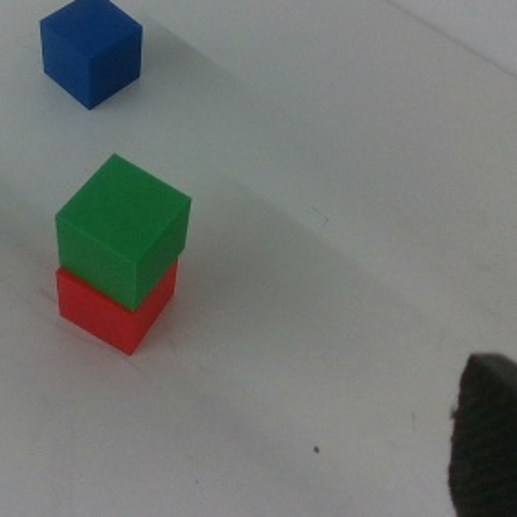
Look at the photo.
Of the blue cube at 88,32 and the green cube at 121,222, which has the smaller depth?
green cube
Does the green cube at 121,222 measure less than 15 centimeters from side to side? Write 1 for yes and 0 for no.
1
